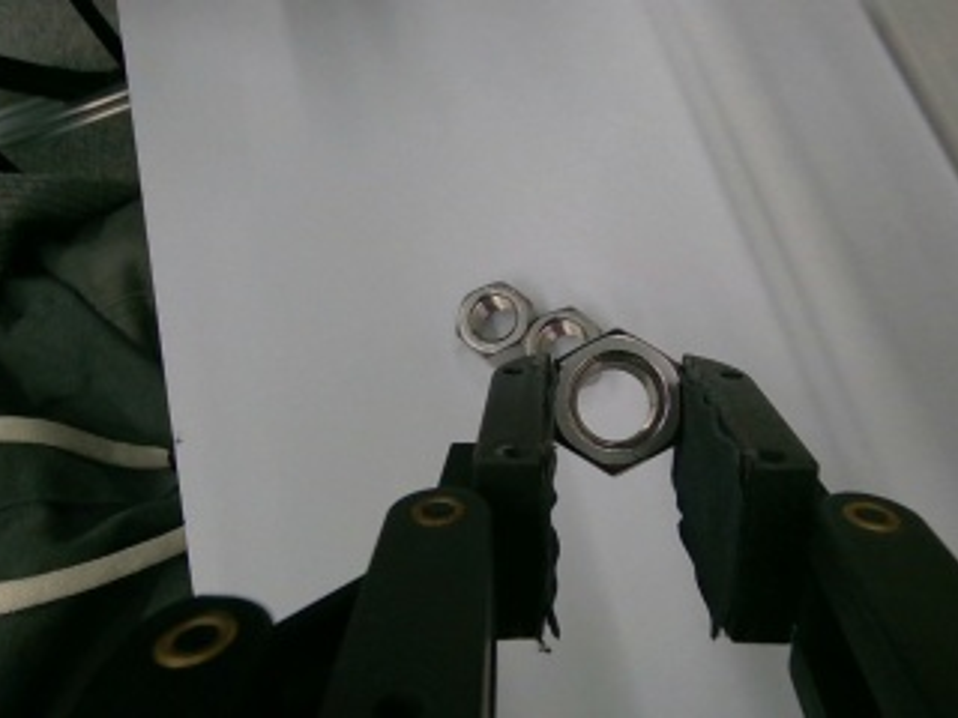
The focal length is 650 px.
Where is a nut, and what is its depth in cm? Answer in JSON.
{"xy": [492, 336], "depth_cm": 18.9}
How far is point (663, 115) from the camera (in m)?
0.210
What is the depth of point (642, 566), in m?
0.172
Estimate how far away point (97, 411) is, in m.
0.316
